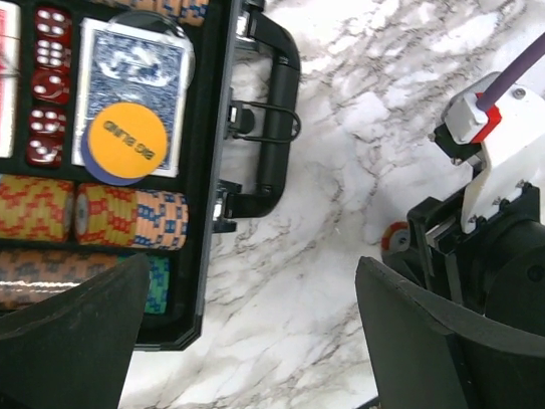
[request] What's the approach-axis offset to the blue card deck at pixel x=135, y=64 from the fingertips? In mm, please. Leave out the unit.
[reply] 152
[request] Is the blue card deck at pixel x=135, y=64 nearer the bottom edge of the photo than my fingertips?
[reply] no
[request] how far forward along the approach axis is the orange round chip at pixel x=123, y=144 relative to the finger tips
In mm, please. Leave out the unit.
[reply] 114
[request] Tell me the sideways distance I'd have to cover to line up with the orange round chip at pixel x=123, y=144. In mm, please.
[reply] 85 to the left
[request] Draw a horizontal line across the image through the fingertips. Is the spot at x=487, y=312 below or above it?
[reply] below
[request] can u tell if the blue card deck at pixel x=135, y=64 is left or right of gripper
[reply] left
